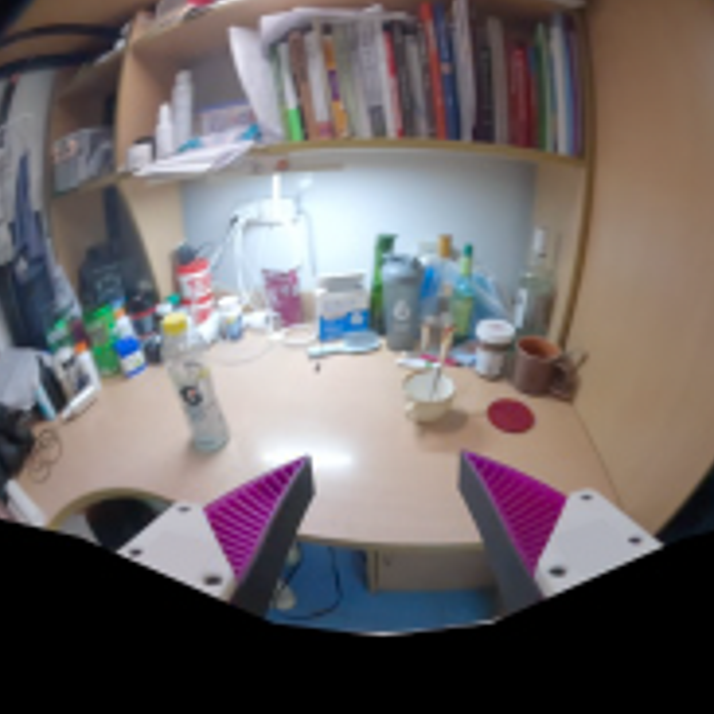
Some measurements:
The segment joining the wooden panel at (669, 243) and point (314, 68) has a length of 65.4 cm.
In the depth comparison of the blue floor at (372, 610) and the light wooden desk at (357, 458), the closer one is the light wooden desk.
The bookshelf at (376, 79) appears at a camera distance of 47.2 cm.
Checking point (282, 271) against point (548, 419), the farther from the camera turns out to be point (282, 271).
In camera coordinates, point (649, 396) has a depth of 34.5 cm.
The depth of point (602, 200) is 43.3 cm.
